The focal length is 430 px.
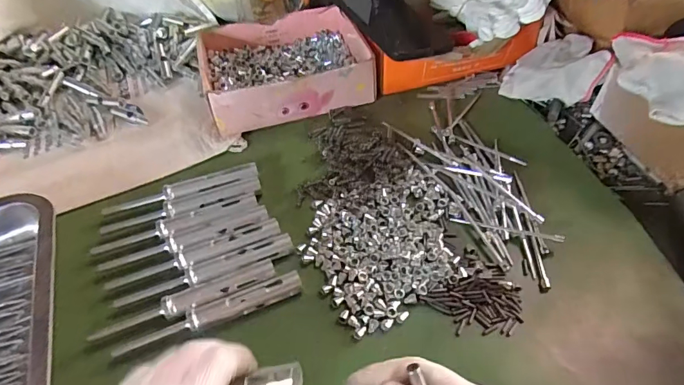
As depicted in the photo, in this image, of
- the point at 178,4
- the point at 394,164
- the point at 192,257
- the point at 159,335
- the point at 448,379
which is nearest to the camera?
the point at 448,379

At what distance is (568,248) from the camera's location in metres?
0.35

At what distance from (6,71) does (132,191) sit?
28.1 centimetres

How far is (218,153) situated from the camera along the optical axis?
44.6cm

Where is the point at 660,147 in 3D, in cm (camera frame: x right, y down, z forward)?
(27.9, -3.9, 37.4)

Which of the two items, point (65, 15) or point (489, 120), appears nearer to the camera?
point (489, 120)

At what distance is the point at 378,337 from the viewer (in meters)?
0.32

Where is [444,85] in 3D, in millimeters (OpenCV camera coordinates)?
(115, -120, 485)

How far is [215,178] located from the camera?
408 millimetres

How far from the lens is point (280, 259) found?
0.36 metres

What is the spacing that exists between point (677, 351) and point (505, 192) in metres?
0.16

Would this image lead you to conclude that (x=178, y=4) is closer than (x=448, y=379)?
No

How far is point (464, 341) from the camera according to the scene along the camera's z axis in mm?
310

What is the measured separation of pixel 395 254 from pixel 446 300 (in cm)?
5.3

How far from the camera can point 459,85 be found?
0.48 meters

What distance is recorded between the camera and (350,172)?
40.4 centimetres

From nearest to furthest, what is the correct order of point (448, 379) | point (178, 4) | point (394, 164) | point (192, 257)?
point (448, 379), point (192, 257), point (394, 164), point (178, 4)

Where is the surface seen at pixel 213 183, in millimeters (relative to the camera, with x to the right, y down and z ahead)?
(-120, -9, 405)

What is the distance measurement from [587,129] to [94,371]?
1.609 feet

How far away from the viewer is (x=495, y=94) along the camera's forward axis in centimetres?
46.6

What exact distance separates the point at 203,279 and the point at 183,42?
1.117 ft

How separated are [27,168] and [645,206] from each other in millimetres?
600

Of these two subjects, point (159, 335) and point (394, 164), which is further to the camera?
point (394, 164)
